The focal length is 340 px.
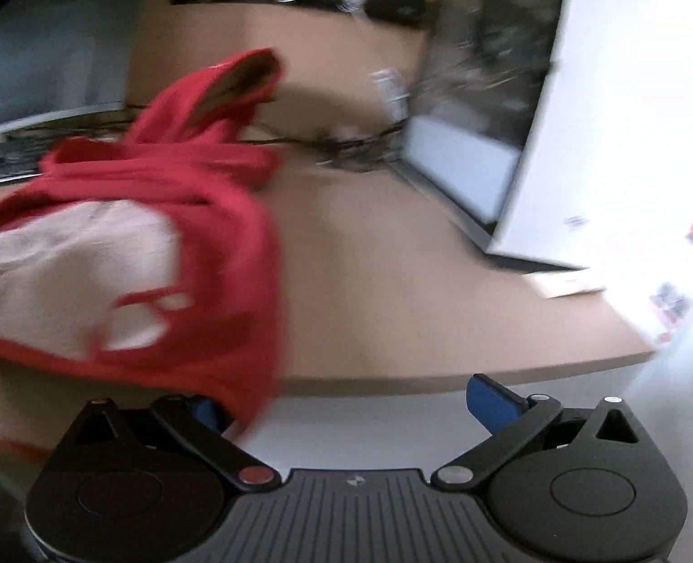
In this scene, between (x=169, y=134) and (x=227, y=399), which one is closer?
(x=227, y=399)

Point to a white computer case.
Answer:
[623, 149]

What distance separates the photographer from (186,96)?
1.263 ft

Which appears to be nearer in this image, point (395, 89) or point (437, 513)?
point (437, 513)

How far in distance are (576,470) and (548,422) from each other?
2.3 cm

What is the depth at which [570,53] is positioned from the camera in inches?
8.31

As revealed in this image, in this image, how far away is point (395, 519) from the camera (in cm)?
4.4

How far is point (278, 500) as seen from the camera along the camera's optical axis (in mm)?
48

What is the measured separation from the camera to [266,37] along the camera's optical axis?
494mm

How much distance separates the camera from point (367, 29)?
0.502m

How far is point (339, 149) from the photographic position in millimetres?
577

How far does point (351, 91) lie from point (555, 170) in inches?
17.11

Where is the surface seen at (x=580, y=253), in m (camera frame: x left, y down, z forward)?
(-0.268, -0.036, 0.321)

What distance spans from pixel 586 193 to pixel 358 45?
0.478m

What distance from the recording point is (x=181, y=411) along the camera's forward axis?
7.8cm

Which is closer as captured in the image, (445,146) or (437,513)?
(437,513)

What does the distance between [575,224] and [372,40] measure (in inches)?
19.18

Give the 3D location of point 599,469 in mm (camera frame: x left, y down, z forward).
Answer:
(-50, 36, 45)
